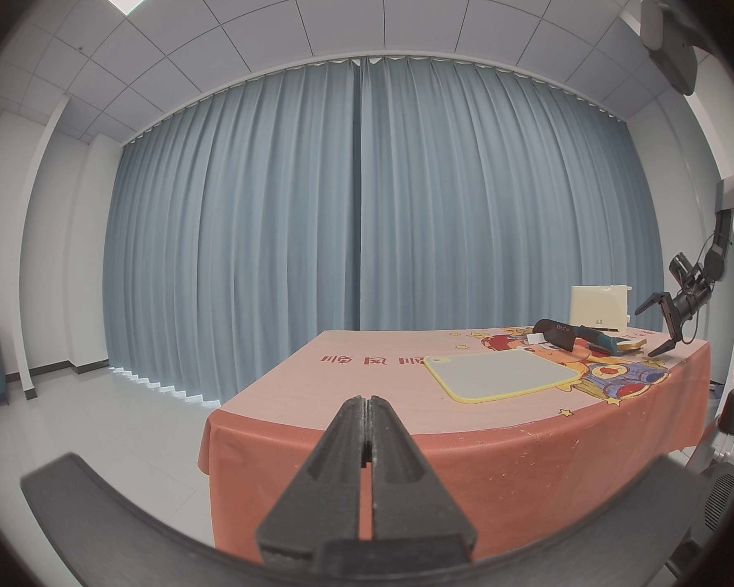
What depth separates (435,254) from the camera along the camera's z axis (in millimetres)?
1206

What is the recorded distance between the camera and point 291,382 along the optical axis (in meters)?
0.323

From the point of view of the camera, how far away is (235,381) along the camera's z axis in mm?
1336

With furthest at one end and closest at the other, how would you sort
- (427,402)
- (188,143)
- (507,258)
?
(188,143) → (507,258) → (427,402)

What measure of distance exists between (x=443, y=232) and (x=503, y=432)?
3.914ft

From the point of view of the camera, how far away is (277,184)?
1.266 metres

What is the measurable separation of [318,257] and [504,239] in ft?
3.805

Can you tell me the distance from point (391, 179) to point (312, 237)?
59.5 cm

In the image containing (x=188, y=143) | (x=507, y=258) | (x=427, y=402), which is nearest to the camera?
(x=427, y=402)

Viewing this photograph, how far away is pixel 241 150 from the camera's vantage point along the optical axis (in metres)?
1.263

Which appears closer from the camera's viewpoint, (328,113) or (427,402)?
(427,402)

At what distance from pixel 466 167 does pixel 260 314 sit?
164.3cm

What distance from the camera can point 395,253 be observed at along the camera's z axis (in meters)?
1.220

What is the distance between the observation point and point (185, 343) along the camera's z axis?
133.9 centimetres

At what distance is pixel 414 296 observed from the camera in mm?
1262

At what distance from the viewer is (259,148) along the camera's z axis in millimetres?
1262

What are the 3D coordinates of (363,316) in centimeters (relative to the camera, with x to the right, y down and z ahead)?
(-1.8, 13.3, 120.7)

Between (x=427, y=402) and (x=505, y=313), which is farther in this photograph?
(x=505, y=313)

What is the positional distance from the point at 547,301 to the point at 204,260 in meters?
2.402

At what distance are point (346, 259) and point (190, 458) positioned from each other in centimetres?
144.7

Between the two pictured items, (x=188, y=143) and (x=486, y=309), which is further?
(x=188, y=143)

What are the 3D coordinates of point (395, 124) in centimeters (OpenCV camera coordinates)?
(19.7, -113.4, 120.2)

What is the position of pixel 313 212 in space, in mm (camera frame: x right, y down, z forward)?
(-324, -489, 1231)
